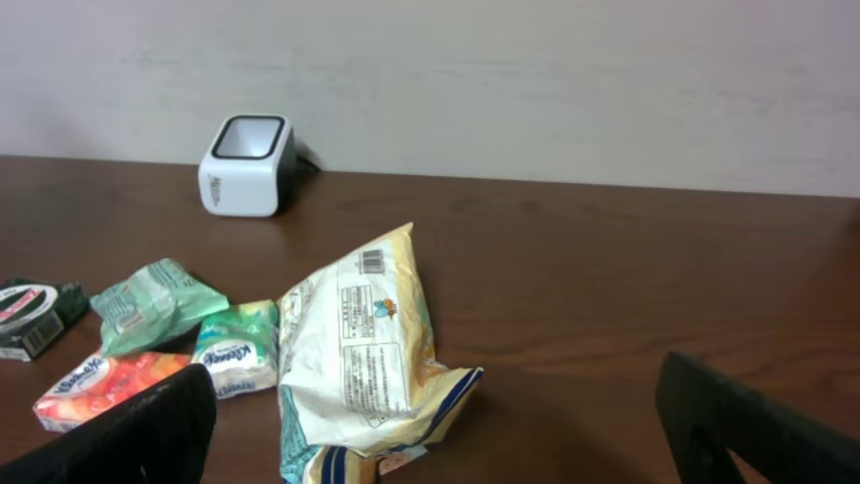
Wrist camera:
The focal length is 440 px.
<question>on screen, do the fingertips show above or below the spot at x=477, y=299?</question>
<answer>Below</answer>
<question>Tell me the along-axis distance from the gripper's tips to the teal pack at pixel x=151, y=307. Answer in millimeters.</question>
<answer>Around 182mm</answer>
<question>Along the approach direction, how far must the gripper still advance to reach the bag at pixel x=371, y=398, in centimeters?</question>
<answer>Around 10.5cm</answer>
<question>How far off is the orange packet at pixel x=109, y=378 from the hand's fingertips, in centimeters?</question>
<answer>Around 26.4cm</answer>
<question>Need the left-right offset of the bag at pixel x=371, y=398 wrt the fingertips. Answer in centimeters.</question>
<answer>3.0cm to the left</answer>
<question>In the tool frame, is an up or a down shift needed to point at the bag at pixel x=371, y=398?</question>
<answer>Down</answer>
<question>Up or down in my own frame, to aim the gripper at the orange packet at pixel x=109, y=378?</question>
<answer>Down</answer>
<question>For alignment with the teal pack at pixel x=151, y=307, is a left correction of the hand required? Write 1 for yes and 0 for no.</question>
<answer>1</answer>
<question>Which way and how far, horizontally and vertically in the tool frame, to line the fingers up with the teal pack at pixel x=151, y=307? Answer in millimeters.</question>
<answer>193mm to the left, 96mm down</answer>
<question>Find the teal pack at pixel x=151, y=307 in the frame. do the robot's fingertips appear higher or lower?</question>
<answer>Lower</answer>
